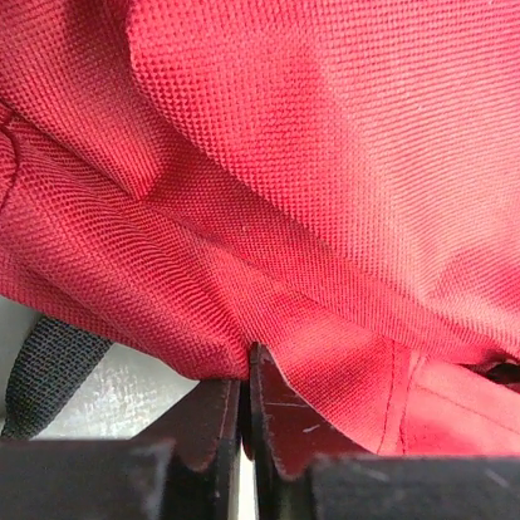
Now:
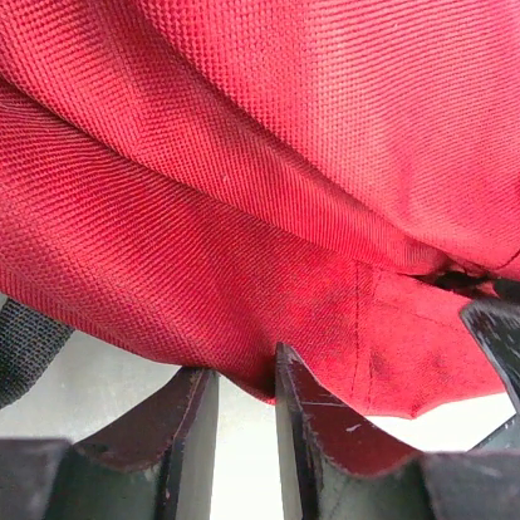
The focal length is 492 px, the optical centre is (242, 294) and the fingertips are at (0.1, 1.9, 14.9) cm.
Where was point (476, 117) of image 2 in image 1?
[511, 194]
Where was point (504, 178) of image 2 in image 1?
out of view
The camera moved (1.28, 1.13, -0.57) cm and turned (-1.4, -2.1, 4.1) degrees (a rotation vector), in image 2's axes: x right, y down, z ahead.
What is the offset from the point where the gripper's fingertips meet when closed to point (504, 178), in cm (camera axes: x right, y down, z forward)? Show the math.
Match in image 1: out of view, so can't triangulate
Estimated depth ≈ 15.1 cm
Right of the camera = (x − centre x) × depth ÷ focal length = (504 − 242) × 15.1 ÷ 492 = 8.0 cm
Down from the camera = (y − centre y) × depth ÷ focal length = (178 − 294) × 15.1 ÷ 492 = -3.6 cm
From the fingertips = (right, down, depth) − fingertips = (8.0, -3.6, 15.1) − (0.1, 1.9, 14.9) = (7.9, -5.5, 0.2) cm
Between the fingers? no
